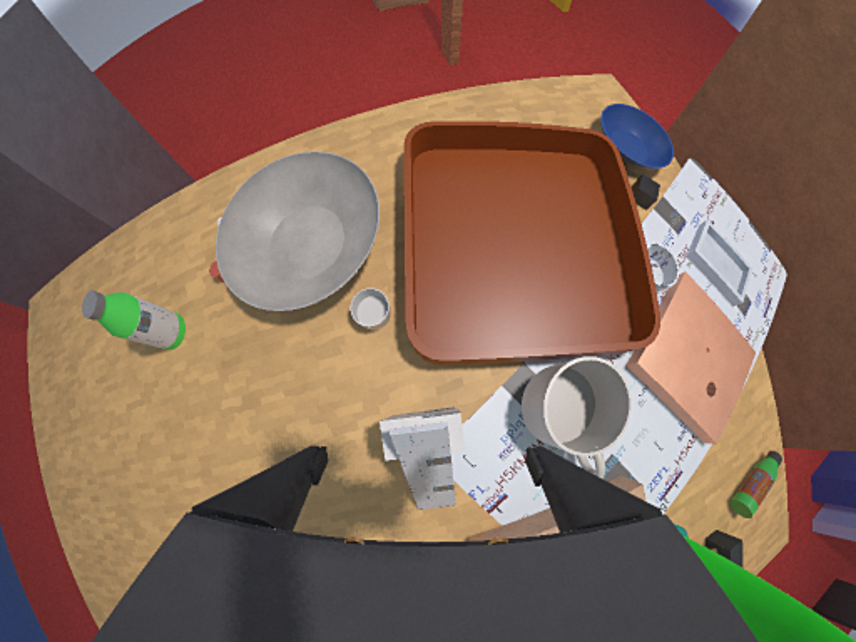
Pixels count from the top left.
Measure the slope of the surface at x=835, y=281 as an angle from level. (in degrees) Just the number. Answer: 90
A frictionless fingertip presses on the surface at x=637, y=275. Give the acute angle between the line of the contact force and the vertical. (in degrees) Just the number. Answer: 90
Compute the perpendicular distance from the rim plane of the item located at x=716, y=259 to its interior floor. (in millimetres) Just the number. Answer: 16
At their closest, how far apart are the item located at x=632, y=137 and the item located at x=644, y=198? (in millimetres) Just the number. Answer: 12
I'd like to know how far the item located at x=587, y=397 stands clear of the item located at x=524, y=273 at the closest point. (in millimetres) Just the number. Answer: 7
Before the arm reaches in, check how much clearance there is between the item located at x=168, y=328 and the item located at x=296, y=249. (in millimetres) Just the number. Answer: 101
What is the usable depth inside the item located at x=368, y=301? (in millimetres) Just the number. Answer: 22
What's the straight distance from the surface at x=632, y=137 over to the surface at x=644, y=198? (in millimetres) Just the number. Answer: 134
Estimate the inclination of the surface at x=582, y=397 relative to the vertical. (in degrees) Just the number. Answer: 90
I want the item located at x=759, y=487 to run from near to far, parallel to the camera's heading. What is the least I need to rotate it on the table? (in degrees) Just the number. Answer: 57
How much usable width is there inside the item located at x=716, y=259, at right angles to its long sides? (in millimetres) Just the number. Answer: 59
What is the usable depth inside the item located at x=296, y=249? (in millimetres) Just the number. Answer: 51
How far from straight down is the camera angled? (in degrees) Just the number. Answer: 12
